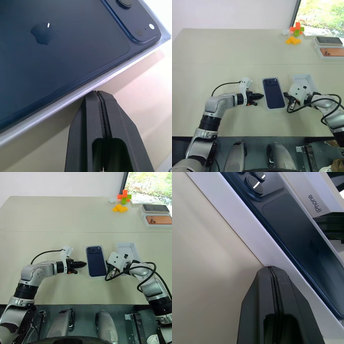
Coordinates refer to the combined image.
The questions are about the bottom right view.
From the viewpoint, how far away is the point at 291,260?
0.093 m

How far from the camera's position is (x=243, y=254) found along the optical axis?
0.100 metres

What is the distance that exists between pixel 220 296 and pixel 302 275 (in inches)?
2.14

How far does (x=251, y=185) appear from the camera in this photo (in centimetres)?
9.5

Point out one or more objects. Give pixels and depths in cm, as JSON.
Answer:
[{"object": "white box", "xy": [250, 240], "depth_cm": 9.9}]

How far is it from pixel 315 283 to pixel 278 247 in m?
0.036

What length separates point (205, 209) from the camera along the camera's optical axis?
96mm

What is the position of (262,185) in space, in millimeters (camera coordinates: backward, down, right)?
(-108, -56, 3)

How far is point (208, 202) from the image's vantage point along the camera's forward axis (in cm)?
9.9

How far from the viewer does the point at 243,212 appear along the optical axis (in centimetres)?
9.2

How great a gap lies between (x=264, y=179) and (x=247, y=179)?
26 millimetres

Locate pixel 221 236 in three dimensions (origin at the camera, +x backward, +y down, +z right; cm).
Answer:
(-9.5, -1.4, -2.5)

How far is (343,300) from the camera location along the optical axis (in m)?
0.116

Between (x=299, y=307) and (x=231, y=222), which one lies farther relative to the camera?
(x=231, y=222)

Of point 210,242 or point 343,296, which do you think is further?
point 343,296

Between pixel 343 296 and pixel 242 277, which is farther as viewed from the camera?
pixel 343 296

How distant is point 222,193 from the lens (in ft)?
0.301

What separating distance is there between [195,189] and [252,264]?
2.59 inches
